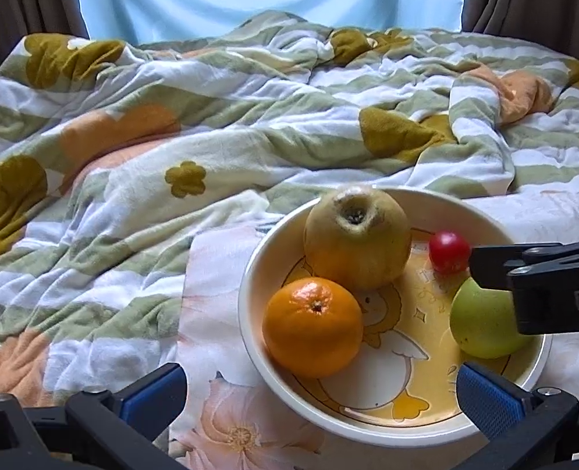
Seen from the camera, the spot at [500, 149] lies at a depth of 638 mm.
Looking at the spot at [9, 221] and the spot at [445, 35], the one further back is the spot at [445, 35].
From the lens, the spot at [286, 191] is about 674 mm away.
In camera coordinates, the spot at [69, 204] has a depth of 710 mm.
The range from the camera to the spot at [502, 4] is 1144 mm.
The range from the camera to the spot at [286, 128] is 725 mm.
